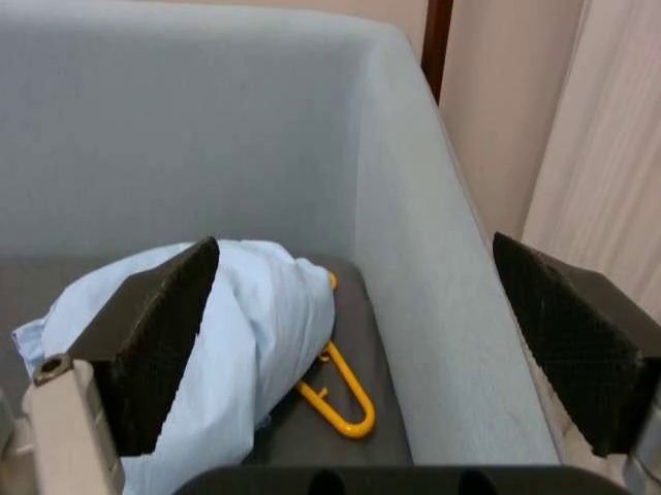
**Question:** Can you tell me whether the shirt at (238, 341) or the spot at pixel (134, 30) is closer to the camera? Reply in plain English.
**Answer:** Between the shirt at (238, 341) and the spot at pixel (134, 30), the one that comes first in depth is the shirt at (238, 341).

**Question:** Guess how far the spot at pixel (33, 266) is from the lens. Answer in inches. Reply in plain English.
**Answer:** Looking through the camera, the spot at pixel (33, 266) is about 24.5 inches away.

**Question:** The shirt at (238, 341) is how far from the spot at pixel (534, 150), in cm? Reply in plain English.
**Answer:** The actual distance between the spot at pixel (534, 150) and the shirt at (238, 341) is close to 90.9 centimeters.

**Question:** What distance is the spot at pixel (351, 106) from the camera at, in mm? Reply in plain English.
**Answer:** The camera sees the spot at pixel (351, 106) at a depth of 678 millimeters.

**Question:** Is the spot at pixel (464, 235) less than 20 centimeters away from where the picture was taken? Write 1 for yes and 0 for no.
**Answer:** 0

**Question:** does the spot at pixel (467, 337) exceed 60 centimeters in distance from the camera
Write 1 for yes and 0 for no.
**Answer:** 0

